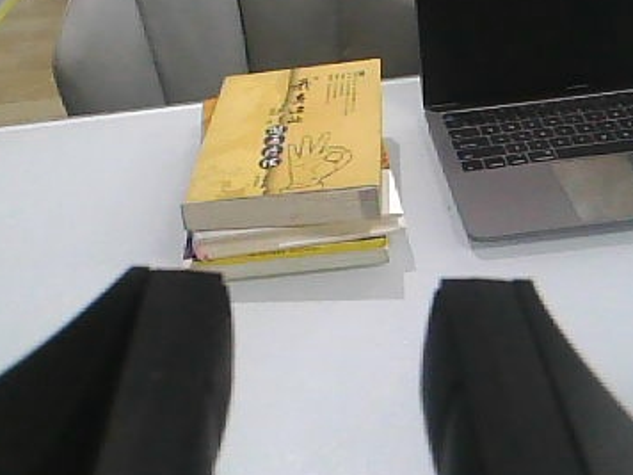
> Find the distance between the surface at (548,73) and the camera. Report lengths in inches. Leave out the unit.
31.8
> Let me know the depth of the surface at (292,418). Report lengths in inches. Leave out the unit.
21.4
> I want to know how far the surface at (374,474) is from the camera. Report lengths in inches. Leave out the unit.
19.8
